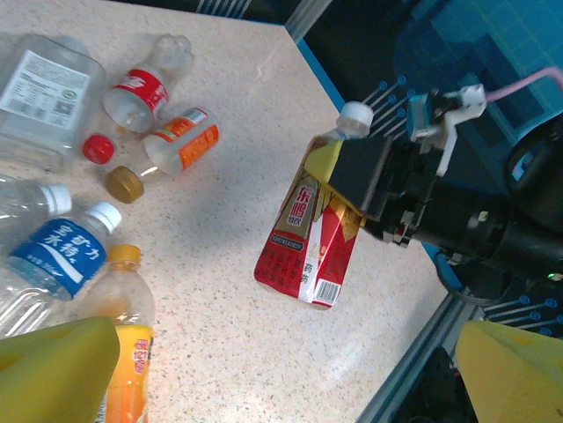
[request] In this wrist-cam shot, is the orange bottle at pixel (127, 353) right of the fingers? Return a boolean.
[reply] False
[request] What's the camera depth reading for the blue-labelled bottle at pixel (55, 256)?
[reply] That's 27.4 centimetres.
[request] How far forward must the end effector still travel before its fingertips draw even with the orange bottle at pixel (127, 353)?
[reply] Looks like 12.3 centimetres.
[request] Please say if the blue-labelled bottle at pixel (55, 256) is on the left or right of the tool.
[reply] Looks like left.
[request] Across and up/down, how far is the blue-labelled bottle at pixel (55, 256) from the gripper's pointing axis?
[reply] It's 18.7 centimetres to the left and 8.4 centimetres down in the gripper's frame.
